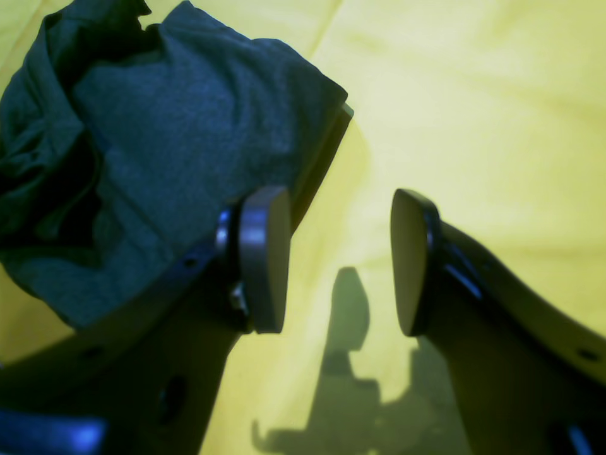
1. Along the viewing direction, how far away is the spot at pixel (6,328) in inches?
10.2 in
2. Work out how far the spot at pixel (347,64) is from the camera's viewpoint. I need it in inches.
9.3 in
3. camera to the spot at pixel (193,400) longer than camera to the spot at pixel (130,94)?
No
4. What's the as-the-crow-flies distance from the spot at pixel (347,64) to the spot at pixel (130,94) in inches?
5.5 in
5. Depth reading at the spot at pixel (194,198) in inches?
8.4 in
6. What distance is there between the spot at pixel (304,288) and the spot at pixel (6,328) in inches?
8.2 in
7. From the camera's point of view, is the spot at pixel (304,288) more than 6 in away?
Yes
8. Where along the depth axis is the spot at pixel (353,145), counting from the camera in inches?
8.9 in
